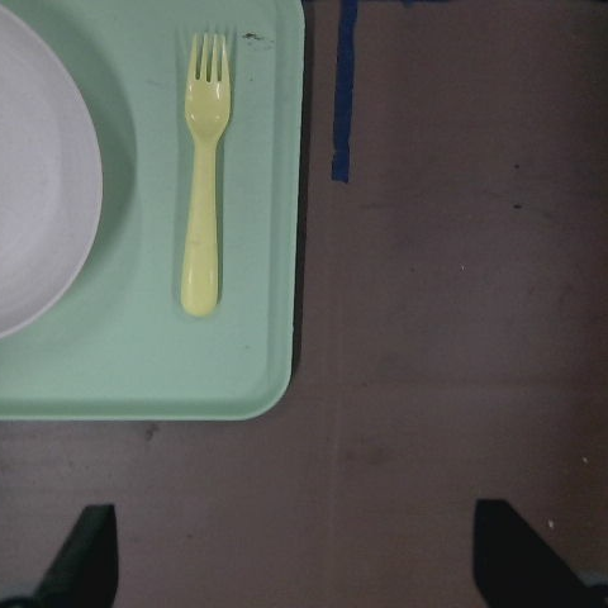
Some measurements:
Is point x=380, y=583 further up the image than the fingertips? No.
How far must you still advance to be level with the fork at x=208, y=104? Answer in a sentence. In the gripper's forward direction, the gap from the tips to the fork at x=208, y=104 measures 0.182 m.
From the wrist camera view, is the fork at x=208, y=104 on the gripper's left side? Yes
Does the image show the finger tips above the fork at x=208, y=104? No.
